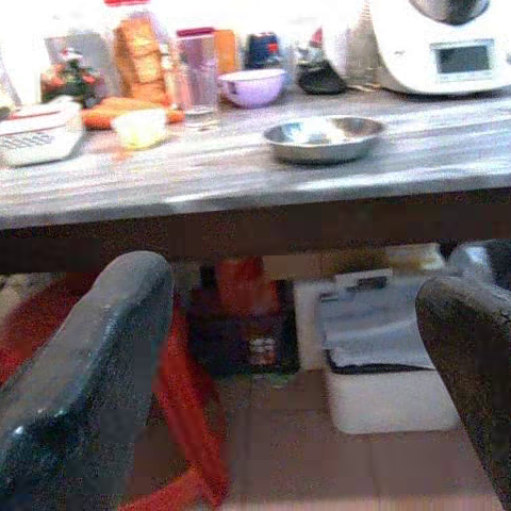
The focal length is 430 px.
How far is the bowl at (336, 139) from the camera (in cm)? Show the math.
Real size ≈ 14.2 cm
Edges: (266, 139), (378, 139)
Size in the image = 378 - 266 = 112 px
Depth = focal length × real size / size in the image = 430 × 14.2 / 112 = 54.5 cm
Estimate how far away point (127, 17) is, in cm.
91.7
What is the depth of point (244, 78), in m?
0.937
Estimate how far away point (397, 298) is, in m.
1.013
